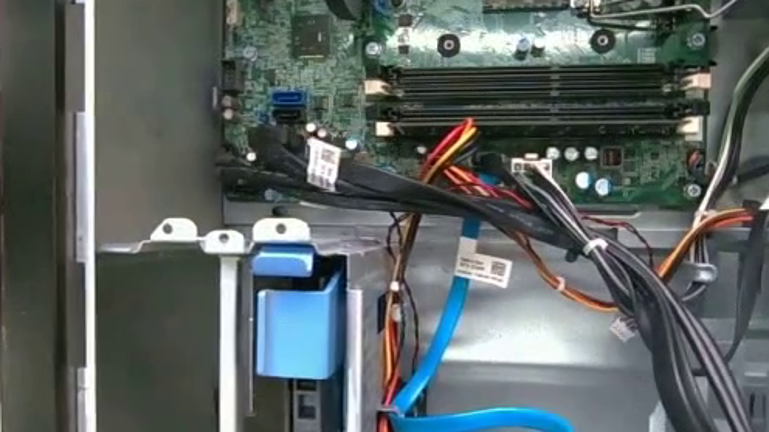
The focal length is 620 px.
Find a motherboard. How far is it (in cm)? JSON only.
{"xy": [406, 3], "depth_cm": 31.4}
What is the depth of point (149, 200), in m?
0.252
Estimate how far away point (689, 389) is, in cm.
20.1
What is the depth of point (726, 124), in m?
0.288
